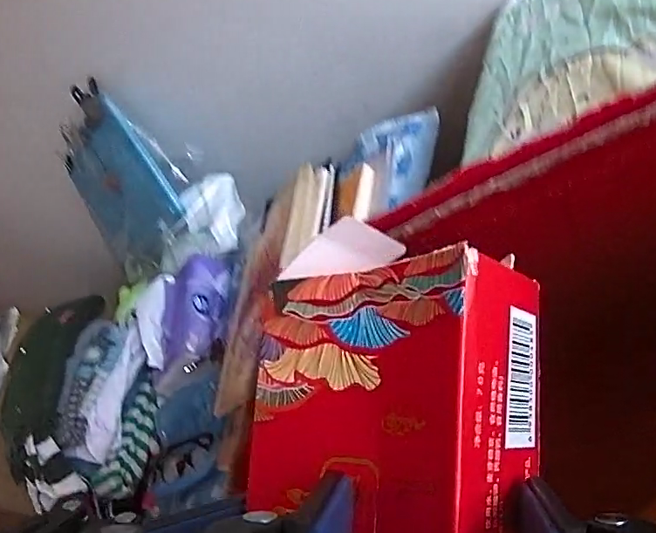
Does the camera see the spot at pixel (643, 317) from a shorter distance than the spot at pixel (74, 87)? (Y/N)

Y.

how far is it the spot at pixel (248, 324) to the spot at pixel (366, 172)
[meters]

Approx. 0.172m.

Estimate the distance that separates the spot at pixel (443, 294) and the spot at pixel (643, 317). [meters]

Approx. 0.135m.

Find the distance between the spot at pixel (111, 208) and the camera. [meters]

Approx. 0.894m.

